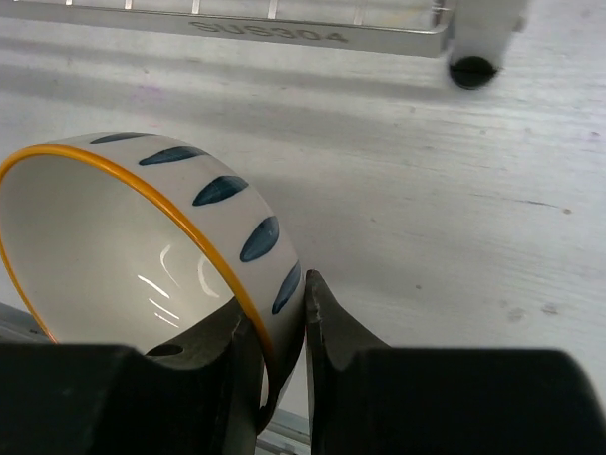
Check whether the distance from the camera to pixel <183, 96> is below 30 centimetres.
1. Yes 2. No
1. Yes
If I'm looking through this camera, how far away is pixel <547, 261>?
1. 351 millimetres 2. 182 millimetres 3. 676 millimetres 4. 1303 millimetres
2. 182 millimetres
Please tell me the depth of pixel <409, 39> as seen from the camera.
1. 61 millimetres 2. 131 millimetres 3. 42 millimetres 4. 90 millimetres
2. 131 millimetres
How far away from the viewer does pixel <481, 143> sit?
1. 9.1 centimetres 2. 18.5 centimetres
2. 18.5 centimetres
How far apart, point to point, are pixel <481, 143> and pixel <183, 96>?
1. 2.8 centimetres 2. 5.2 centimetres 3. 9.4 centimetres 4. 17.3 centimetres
4. 17.3 centimetres
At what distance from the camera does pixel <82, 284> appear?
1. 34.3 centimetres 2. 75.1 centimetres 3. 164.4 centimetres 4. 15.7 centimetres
4. 15.7 centimetres
